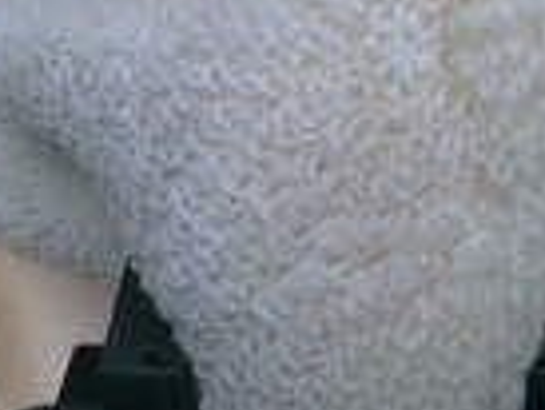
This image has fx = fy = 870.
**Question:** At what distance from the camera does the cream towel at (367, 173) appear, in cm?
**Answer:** 8.1 cm

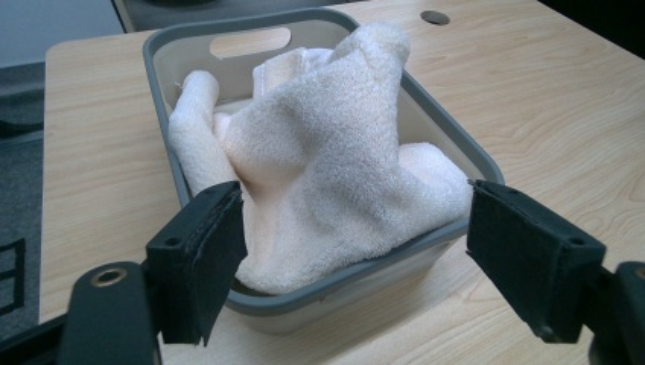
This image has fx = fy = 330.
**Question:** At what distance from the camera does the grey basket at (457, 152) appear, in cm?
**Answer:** 24.3 cm

